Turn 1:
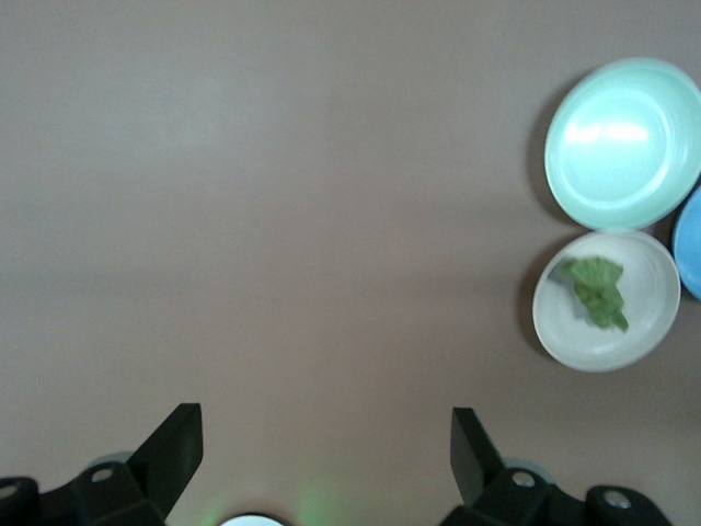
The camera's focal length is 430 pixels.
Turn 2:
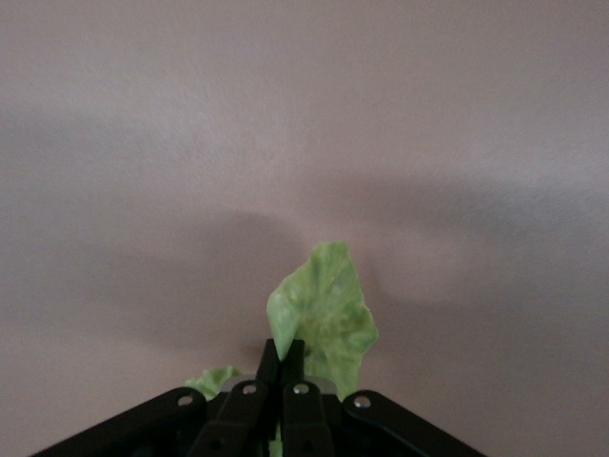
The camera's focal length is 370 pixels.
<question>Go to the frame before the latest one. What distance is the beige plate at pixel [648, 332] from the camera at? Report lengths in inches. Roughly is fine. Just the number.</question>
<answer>23</answer>
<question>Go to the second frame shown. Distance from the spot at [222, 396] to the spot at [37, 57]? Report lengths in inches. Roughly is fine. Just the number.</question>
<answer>9</answer>
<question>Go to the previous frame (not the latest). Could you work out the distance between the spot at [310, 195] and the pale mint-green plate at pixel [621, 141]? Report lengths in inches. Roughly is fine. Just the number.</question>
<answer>16</answer>
